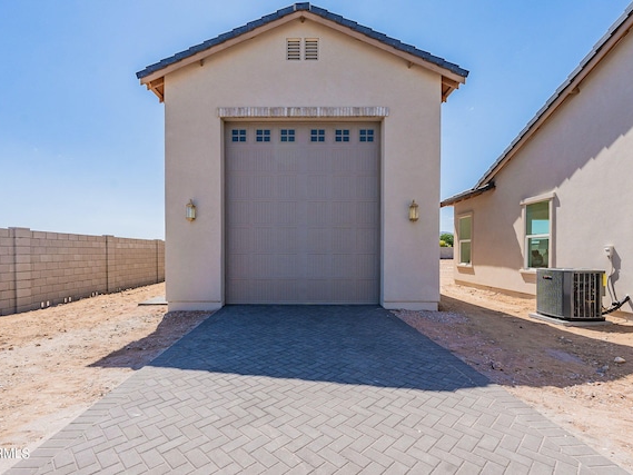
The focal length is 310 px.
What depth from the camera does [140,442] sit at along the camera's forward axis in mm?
2519

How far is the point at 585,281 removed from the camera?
281 inches

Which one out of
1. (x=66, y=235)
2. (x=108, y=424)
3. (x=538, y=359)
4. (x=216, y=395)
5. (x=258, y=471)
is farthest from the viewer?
(x=66, y=235)

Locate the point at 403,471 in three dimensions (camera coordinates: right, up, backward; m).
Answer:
(0.62, -1.67, -2.26)

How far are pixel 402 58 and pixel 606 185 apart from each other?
5719mm

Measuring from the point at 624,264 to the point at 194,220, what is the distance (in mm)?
9981

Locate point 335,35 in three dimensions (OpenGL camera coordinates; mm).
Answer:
(461, 5077, -7865)

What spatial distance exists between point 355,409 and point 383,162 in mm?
6102

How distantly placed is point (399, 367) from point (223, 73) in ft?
25.1

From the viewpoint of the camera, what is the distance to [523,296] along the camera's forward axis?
10360 mm

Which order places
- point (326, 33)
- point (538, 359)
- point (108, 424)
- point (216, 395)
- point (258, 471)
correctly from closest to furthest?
point (258, 471) → point (108, 424) → point (216, 395) → point (538, 359) → point (326, 33)

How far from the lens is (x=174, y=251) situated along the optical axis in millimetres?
7603

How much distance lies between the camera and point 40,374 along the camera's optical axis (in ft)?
13.3

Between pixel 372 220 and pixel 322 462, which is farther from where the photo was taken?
pixel 372 220

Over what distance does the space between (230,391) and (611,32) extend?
1062cm

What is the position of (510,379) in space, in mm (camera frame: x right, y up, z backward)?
(2425, -1790, -4020)

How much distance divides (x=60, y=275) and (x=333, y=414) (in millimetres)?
10091

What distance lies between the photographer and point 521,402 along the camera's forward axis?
3.39 m

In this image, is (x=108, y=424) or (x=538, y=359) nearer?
(x=108, y=424)

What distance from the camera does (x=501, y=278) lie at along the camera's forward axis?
37.2 feet

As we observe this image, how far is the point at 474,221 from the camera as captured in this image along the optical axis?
1295 cm

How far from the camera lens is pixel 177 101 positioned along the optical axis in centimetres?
767

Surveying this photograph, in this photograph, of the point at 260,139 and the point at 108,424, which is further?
the point at 260,139
